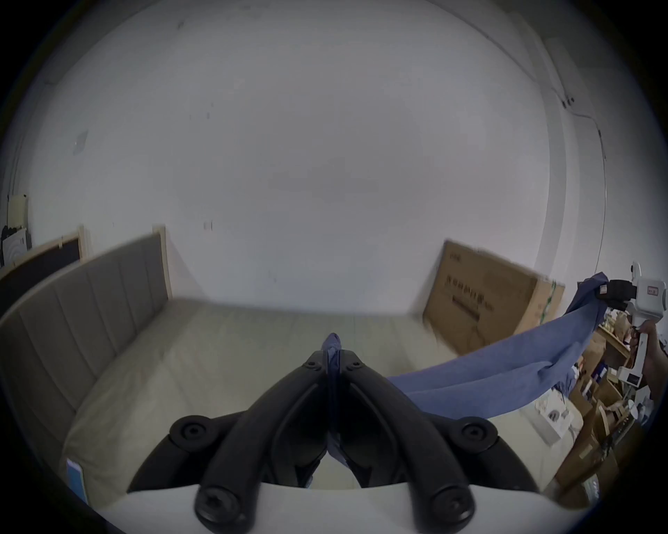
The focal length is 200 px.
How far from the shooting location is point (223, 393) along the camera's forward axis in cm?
43.8

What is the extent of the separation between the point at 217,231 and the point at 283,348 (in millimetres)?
604

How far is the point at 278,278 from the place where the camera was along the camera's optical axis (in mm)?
937

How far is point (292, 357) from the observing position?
2.148 feet

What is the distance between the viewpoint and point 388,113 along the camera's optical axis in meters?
0.754

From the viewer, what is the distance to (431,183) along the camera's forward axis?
2.977ft

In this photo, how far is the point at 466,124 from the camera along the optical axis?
0.807 metres

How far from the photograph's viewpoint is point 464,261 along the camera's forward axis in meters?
0.867

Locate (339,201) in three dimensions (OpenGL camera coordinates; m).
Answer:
(0.025, 0.302, -0.870)

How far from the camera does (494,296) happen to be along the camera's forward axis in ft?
2.158

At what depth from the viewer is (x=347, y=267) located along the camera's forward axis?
38.63 inches

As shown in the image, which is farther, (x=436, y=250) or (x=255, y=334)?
(x=436, y=250)

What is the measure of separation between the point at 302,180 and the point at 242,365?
30.47 inches

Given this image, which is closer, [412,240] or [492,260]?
[492,260]

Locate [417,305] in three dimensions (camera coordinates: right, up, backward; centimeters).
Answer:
(52.2, -23.8, -115.4)

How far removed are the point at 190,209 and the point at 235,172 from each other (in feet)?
0.925

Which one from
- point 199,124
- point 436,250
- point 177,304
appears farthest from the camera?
point 436,250

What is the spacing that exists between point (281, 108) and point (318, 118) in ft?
0.576

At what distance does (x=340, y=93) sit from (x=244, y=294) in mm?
1101

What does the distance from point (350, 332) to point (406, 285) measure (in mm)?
453

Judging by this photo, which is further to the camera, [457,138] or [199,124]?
[457,138]

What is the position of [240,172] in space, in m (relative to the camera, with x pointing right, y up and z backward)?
(-0.413, 0.422, -0.746)

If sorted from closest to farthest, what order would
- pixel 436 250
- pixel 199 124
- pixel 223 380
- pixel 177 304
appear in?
pixel 223 380 < pixel 199 124 < pixel 177 304 < pixel 436 250
